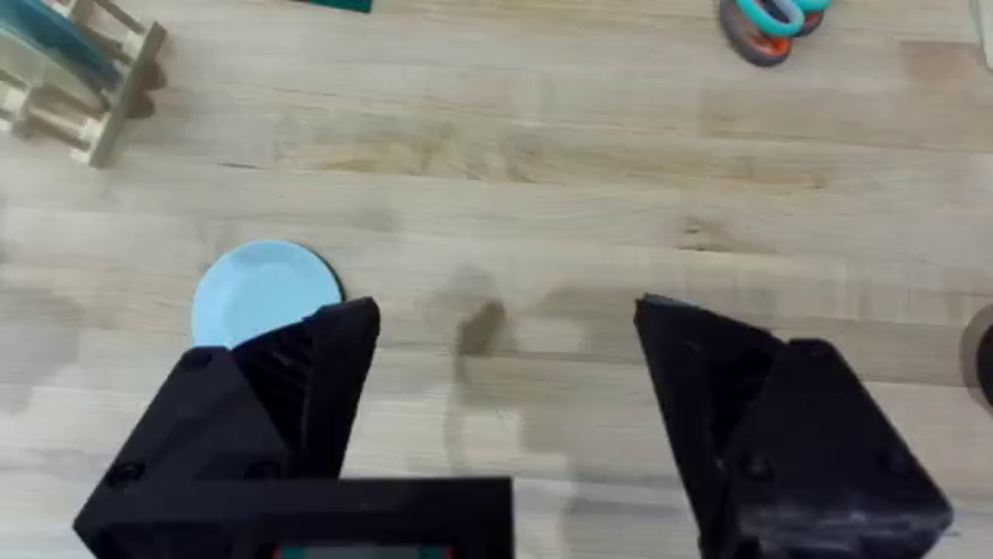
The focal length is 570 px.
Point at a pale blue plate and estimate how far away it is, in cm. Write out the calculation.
Location: (270, 281)
Endpoints: (192, 314), (324, 261)
Size in pixels = sqrt((324 - 192)^2 + (314 - 261)^2) = 142 px
Actual size: about 10.8 cm
Distance = focal length * actual size / size in pixels = 570 * 10.8 / 142 = 43.4 cm
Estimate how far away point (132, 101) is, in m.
0.458
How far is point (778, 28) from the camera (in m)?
0.425
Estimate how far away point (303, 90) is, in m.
0.457
